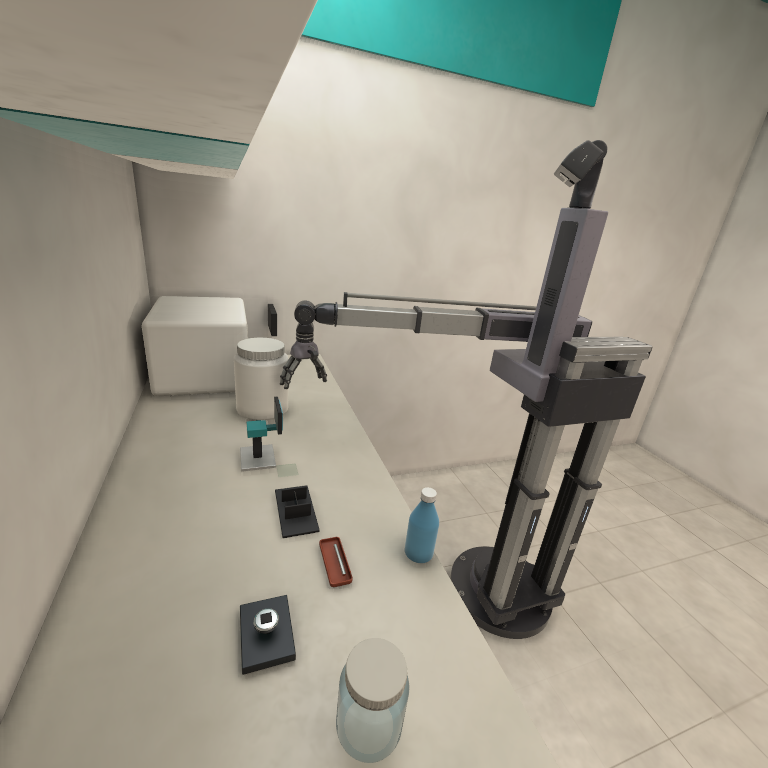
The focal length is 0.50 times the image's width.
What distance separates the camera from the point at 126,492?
105.9cm

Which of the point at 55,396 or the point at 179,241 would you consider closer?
the point at 55,396

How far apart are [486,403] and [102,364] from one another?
2.212m

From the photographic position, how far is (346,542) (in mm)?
976

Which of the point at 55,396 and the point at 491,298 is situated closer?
the point at 55,396

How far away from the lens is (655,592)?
6.730ft

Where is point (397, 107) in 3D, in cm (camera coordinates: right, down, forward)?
(6.2, -126.5, 184.7)

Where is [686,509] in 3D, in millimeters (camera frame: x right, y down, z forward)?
(2032, 843, 2712)

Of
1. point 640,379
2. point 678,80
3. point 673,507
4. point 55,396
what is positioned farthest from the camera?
point 673,507

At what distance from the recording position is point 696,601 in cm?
202.5

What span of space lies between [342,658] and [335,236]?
1.761 meters

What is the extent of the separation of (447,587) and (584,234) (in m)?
1.010

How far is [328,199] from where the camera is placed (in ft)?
6.257

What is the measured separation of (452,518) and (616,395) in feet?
4.367

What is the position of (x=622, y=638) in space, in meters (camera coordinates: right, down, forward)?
(1.063, 1.134, 1.800)

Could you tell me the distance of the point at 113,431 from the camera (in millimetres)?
1199

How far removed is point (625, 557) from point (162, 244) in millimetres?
2842

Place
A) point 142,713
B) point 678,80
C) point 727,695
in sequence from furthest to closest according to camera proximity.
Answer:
point 678,80, point 727,695, point 142,713

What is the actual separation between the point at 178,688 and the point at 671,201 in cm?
334.8

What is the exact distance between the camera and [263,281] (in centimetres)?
195.9

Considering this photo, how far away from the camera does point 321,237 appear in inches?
77.38

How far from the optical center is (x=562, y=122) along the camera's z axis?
213.4 cm

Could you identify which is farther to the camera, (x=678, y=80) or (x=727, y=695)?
(x=678, y=80)
